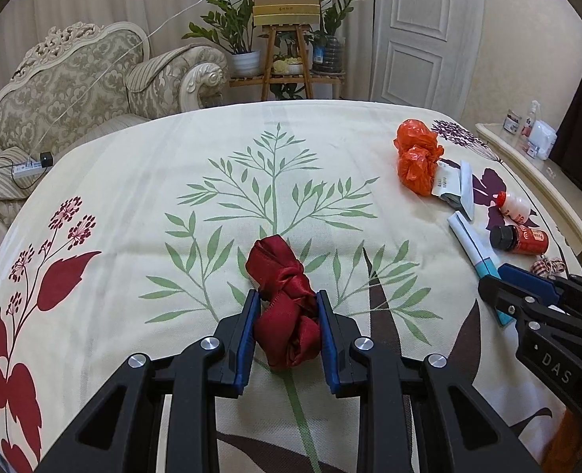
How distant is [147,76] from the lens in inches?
28.12

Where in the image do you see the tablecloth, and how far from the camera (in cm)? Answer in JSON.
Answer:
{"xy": [130, 204], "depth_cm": 18.9}

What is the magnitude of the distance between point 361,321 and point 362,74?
214.7cm

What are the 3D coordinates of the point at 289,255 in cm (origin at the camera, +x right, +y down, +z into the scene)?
(-0.1, 0.9, 12.3)

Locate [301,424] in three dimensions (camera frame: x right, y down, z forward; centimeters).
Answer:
(0.5, 8.7, 8.8)

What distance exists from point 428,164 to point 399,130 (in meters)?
0.045

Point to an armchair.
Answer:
(74,89)

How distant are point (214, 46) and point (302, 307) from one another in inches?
47.09

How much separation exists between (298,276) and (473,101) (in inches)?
66.03

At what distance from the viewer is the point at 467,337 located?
11.0 cm

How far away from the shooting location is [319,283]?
139mm

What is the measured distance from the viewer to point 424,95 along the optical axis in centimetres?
133.8

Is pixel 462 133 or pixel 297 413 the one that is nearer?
pixel 297 413

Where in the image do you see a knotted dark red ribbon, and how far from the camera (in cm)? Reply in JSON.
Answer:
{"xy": [284, 303], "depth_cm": 10.0}

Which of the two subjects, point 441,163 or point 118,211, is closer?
point 118,211

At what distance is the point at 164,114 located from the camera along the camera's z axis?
750 millimetres

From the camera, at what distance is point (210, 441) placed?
41mm

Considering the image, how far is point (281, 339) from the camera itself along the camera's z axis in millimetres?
91

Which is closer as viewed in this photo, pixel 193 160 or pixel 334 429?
pixel 334 429

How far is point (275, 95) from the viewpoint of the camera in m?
1.119
